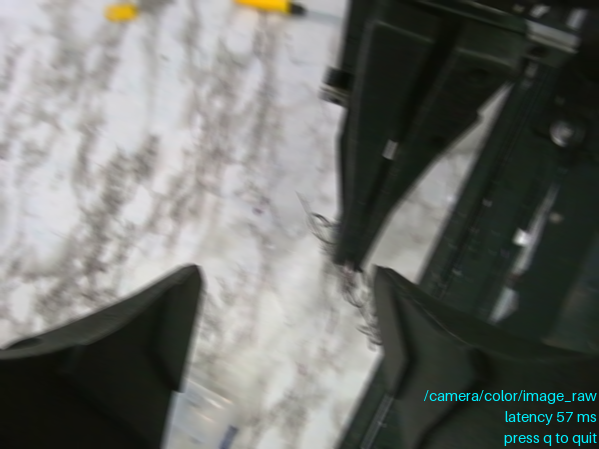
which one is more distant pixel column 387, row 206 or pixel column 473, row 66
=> Pixel column 387, row 206
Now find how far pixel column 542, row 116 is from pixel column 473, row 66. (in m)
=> 0.383 m
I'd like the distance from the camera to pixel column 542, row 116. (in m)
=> 0.423 m
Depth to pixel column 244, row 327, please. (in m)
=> 0.451 m
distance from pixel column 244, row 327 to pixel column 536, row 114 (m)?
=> 0.430 m
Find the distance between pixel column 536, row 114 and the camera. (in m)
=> 0.424 m
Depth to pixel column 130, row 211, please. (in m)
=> 0.478 m
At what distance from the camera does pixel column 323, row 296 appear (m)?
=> 0.442 m
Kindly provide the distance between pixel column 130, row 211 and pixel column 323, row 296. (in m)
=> 0.274 m
